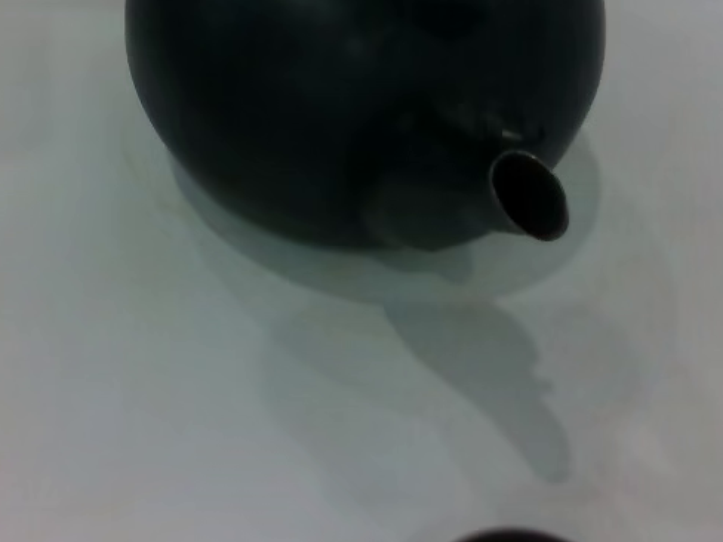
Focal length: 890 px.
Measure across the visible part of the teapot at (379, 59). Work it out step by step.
Actual size ≈ 12.2 cm
Opposite edges: (129, 59), (603, 59)
Size in pixels = 603 - 129 = 474 px
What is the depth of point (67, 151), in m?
0.269
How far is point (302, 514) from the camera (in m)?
0.206
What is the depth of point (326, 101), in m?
0.200
